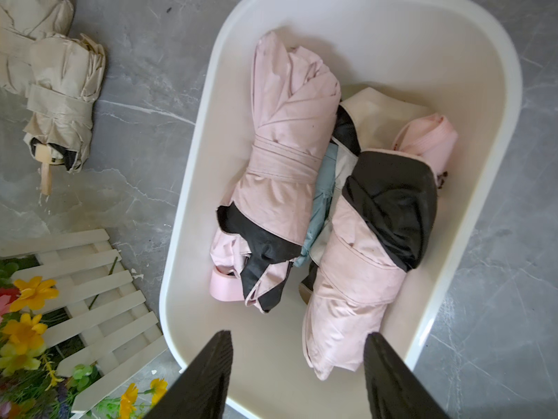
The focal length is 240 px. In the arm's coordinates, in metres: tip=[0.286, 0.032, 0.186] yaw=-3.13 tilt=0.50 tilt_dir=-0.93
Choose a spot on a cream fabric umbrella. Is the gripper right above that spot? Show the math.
Cream fabric umbrella: pixel (66, 61)
Spot straight below the gripper: (324, 285)
Gap right in the picture ≈ -0.354 m
Gap up in the picture ≈ 0.216 m
Picture right, in the arm's axes = (cos(yaw), sin(yaw)) = (cos(-3.13), sin(-3.13)) = (-1.000, -0.012)
Picture up, in the arm's axes = (-sin(yaw), cos(yaw)) = (0.012, -1.000)
Move = gap right × picture right + gap up × picture up = -0.354 × (-1.000, -0.012) + 0.216 × (0.012, -1.000) = (0.357, -0.212) m
Goal = tip + move = (0.286, 0.032) + (0.357, -0.212) = (0.643, -0.180) m
Length of the move = √(0.357² + (-0.212)²) = 0.415 m
Lined up (within 0.02 m)? 0.415 ≥ 0.02, so no
